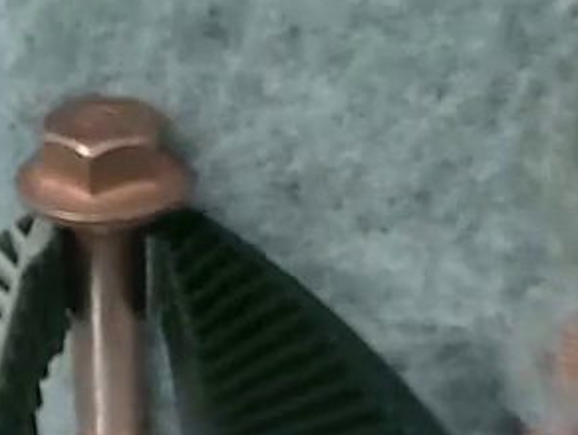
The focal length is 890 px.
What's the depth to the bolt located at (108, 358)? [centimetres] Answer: 11.8
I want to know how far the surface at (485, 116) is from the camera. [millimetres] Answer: 118
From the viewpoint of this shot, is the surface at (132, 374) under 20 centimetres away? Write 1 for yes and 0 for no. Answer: 1
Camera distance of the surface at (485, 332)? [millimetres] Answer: 133
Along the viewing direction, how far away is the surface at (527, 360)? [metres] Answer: 0.136
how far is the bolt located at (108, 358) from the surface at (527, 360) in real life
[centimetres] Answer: 6.0
